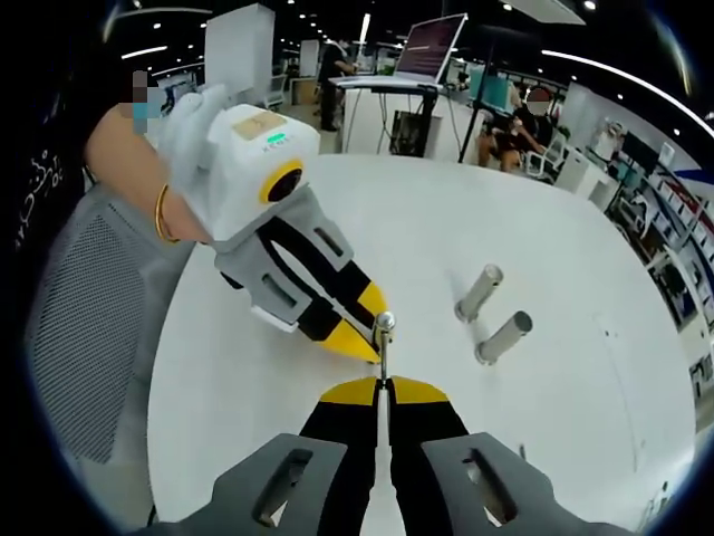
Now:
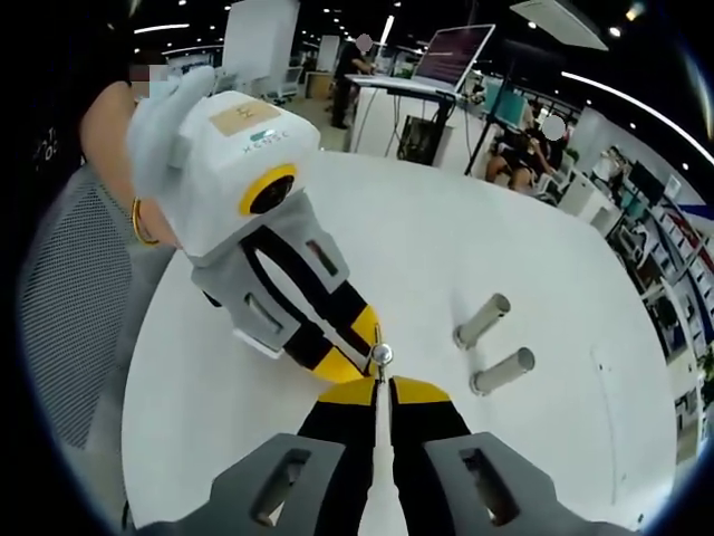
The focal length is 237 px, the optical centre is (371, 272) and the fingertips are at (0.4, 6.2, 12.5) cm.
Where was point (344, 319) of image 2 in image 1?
[351, 295]
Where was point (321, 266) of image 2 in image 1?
[328, 248]
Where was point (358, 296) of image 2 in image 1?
[363, 274]
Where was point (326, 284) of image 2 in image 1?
[333, 263]
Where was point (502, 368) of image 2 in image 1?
[503, 334]
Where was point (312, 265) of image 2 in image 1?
[320, 248]
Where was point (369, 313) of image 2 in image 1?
[374, 288]
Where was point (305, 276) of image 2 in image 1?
[314, 258]
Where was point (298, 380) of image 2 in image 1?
[311, 356]
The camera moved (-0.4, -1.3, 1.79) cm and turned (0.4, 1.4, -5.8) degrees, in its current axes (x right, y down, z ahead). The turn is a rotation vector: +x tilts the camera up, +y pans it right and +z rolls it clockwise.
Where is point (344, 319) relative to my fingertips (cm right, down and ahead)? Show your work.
Same point in image 1: (351, 295)
Lens distortion: small
With the camera's turn undone = (351, 295) rotated by (-0.4, -1.4, 5.8) degrees = (343, 294)
Shift in y = 294 - 319 = -25 px
Pixels from centre = 294 - 272 = 22 px
Depth = (focal length * move down - pixels from centre * move ahead) / shift = (237 * (-1.3) - 22 * 1.79) / (-25) = (-308.1 - 39.38) / (-25) = -347.48 / (-25) = 13.9 cm
Right of the camera = (x - centre x) * depth / focal length = (344 - 371) * 13.9 / 237 = -1.6 cm
Down from the camera = (y - centre y) * depth / focal length = (319 - 272) * 13.9 / 237 = 2.8 cm
Offset = (right, down, depth) - fingertips = (-1.6, 2.8, 13.9) - (0.4, 6.2, 12.5) = (-2.0, -3.4, 1.4) cm
Would the fingertips close on that exact spot? no
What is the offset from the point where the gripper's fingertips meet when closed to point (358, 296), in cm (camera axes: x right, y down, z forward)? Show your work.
Same point in image 1: (363, 274)
Lens distortion: small
With the camera's turn undone = (363, 274) rotated by (-0.4, -1.4, 5.8) degrees = (357, 275)
Shift in y = 275 - 296 = -21 px
Pixels from centre = 275 - 272 = 3 px
Depth = (focal length * move down - pixels from centre * move ahead) / shift = (237 * (-1.3) - 3 * 1.79) / (-21) = (-308.1 - 5.37) / (-21) = -313.47 / (-21) = 14.9 cm
Right of the camera = (x - centre x) * depth / focal length = (358 - 371) * 14.9 / 237 = -0.8 cm
Down from the camera = (y - centre y) * depth / focal length = (296 - 272) * 14.9 / 237 = 1.5 cm
Offset = (right, down, depth) - fingertips = (-0.8, 1.5, 14.9) - (0.4, 6.2, 12.5) = (-1.2, -4.7, 2.4) cm
Would the fingertips close on that exact spot? no
